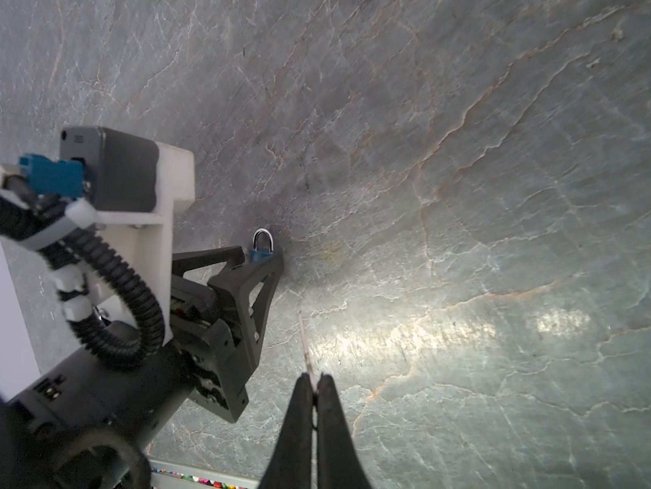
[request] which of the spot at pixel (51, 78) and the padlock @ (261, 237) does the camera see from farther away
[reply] spot at pixel (51, 78)
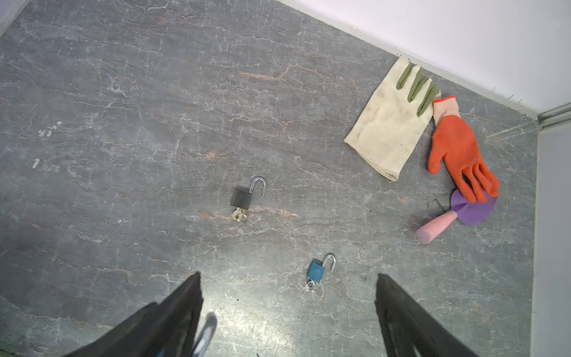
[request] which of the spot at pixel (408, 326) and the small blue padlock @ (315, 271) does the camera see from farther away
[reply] small blue padlock @ (315, 271)
